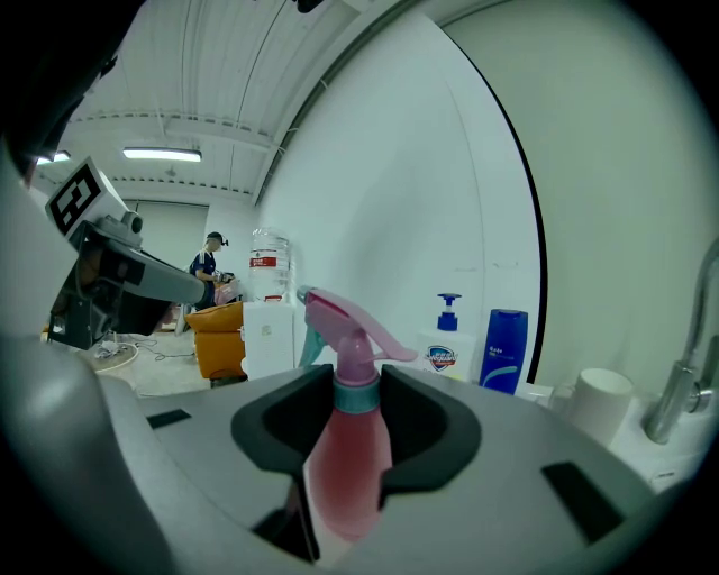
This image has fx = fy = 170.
Q1. Which one is farther, camera-wise: point (406, 286) or the blue bottle at (504, 352)?
A1. Point (406, 286) is further away.

Q2. Judge whether the pump bottle at (448, 352) lies more than 0.1 meters away from the camera. Answer yes or no.
A2. yes

Q3. distance from point (425, 364) to the blue bottle at (504, 352)? A rough figure will do.
A3. I'd say 0.12 meters.

Q4. Estimate the camera's range to point (301, 217). A rough figure will do.
A4. Estimated at 0.94 meters.

